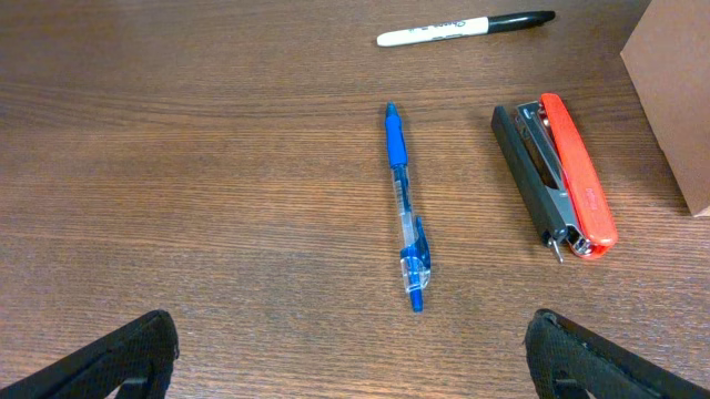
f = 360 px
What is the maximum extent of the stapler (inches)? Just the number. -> 3.9
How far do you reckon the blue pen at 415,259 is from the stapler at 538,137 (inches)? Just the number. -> 4.0
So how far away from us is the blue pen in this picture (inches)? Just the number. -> 7.6
